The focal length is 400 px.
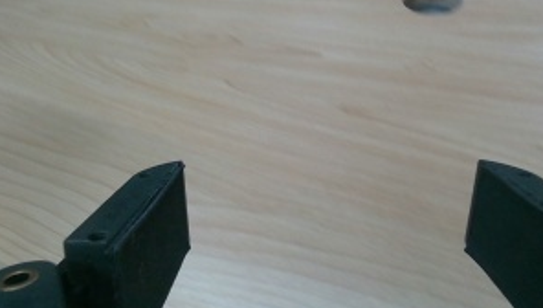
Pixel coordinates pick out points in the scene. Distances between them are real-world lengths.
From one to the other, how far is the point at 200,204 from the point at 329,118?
3.97 inches

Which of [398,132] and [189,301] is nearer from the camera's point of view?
[189,301]

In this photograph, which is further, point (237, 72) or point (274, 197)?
point (237, 72)

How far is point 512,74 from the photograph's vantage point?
0.267m

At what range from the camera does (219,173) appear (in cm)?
24.8

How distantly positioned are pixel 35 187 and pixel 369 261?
8.45 inches

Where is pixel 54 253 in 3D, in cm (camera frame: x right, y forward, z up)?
(-12.0, 22.6, -5.6)

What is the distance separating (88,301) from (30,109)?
309mm

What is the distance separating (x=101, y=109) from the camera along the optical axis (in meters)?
0.310

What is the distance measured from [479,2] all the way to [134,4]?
0.334 meters

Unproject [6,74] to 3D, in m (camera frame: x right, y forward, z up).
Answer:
(-0.235, 0.367, 0.071)

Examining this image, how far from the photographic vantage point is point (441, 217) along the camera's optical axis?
0.203 m

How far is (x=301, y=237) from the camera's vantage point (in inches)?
8.21

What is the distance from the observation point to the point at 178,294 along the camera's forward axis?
19.8 cm

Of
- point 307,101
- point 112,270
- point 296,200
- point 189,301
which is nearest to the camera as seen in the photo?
point 112,270

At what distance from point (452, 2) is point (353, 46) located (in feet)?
0.344

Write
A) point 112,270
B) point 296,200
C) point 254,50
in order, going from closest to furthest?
point 112,270 < point 296,200 < point 254,50

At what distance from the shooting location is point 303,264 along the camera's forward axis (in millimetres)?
198

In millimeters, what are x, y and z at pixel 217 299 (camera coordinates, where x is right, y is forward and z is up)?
(-26, 193, -70)

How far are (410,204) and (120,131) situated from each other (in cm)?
20.3

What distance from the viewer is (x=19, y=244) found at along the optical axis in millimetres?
236

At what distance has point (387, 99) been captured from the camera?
269 millimetres

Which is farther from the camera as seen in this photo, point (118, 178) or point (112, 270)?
point (118, 178)
